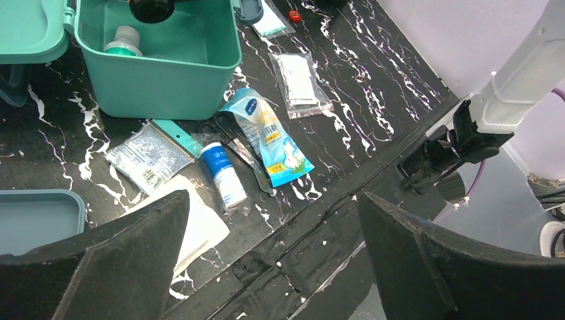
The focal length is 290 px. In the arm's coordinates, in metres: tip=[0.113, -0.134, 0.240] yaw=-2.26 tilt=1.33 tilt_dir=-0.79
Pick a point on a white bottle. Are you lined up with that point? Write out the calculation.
White bottle: at (122, 47)
Where the gripper would land if lowered vertically: (197, 250)
Offset right in the picture ≈ -0.125 m
Offset up in the picture ≈ 0.229 m
Picture right, in the arm's axes = (cos(yaw), sin(yaw)) = (cos(-2.26), sin(-2.26)) = (-0.636, -0.772)
Picture up, in the arm's axes = (-sin(yaw), cos(yaw)) = (0.772, -0.636)
Move = offset right × picture right + offset up × picture up = -0.125 × (-0.636, -0.772) + 0.229 × (0.772, -0.636) = (0.256, -0.049) m
Goal = tip + move = (0.113, -0.134) + (0.256, -0.049) = (0.369, -0.183) m
Length of the move = √(0.256² + (-0.049)²) = 0.261 m
Lined up (within 0.02 m)? 0.261 ≥ 0.02, so no
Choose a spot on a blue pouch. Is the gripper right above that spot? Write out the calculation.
Blue pouch: at (287, 163)
Where the gripper would land if lowered vertically: (197, 250)
Offset right in the picture ≈ 0.109 m
Offset up in the picture ≈ 0.125 m
Picture right, in the arm's axes = (cos(yaw), sin(yaw)) = (cos(-2.26), sin(-2.26)) = (-0.636, -0.772)
Picture up, in the arm's axes = (-sin(yaw), cos(yaw)) = (0.772, -0.636)
Move = offset right × picture right + offset up × picture up = 0.109 × (-0.636, -0.772) + 0.125 × (0.772, -0.636) = (0.027, -0.164) m
Goal = tip + move = (0.113, -0.134) + (0.027, -0.164) = (0.140, -0.298) m
Length of the move = √(0.027² + (-0.164)²) = 0.166 m
Lined up (within 0.02 m)? 0.166 ≥ 0.02, so no
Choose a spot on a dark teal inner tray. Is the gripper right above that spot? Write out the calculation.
Dark teal inner tray: at (42, 213)
Where the gripper would land if lowered vertically: (197, 250)
Offset right in the picture ≈ -0.161 m
Offset up in the picture ≈ 0.027 m
Picture right, in the arm's axes = (cos(yaw), sin(yaw)) = (cos(-2.26), sin(-2.26)) = (-0.636, -0.772)
Picture up, in the arm's axes = (-sin(yaw), cos(yaw)) = (0.772, -0.636)
Move = offset right × picture right + offset up × picture up = -0.161 × (-0.636, -0.772) + 0.027 × (0.772, -0.636) = (0.123, 0.107) m
Goal = tip + move = (0.113, -0.134) + (0.123, 0.107) = (0.236, -0.027) m
Length of the move = √(0.123² + 0.107²) = 0.163 m
Lined up (within 0.02 m)? 0.163 ≥ 0.02, so no
